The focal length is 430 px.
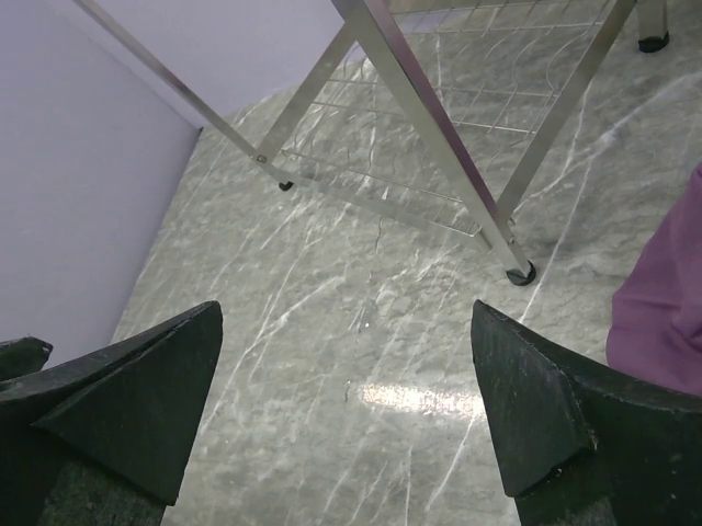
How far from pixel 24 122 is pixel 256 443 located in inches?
25.47

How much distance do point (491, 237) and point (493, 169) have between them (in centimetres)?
14.5

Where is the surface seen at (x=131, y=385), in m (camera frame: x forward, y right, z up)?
(0.092, -0.049, -0.027)

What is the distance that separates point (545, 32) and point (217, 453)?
0.604 meters

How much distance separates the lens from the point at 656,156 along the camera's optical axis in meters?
0.355

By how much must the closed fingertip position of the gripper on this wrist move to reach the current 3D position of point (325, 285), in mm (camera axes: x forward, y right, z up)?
(351, -34, -10)

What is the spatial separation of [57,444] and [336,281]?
0.423 m

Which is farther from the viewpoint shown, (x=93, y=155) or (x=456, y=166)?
(x=93, y=155)

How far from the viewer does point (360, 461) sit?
379 millimetres

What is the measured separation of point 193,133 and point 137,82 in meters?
0.143

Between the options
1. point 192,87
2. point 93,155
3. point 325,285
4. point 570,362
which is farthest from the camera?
point 192,87

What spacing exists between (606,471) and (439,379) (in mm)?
316

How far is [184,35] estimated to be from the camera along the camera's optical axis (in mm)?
737

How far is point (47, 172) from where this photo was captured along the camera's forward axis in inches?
27.90

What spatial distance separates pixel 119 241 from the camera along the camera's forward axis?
79.4cm

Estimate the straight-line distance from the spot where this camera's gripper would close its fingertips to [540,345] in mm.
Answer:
68

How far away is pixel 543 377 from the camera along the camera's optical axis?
88 mm

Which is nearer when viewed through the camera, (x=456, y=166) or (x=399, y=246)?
(x=456, y=166)

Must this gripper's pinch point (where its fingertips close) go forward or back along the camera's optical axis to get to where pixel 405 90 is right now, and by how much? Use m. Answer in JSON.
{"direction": "forward", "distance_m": 0.065}

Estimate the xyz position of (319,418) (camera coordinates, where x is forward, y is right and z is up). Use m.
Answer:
(0.422, -0.039, -0.154)

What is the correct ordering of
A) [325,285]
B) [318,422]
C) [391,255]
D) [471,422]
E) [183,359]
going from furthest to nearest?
[325,285]
[391,255]
[318,422]
[471,422]
[183,359]

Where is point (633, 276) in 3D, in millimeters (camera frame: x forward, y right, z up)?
(318, 204, -12)

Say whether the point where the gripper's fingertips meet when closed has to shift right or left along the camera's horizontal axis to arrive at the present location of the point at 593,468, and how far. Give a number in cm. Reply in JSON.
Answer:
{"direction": "right", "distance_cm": 4.3}

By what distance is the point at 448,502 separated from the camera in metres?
0.325

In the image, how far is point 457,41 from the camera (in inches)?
22.32

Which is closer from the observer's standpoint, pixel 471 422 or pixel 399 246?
pixel 471 422

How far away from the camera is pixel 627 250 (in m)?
0.335
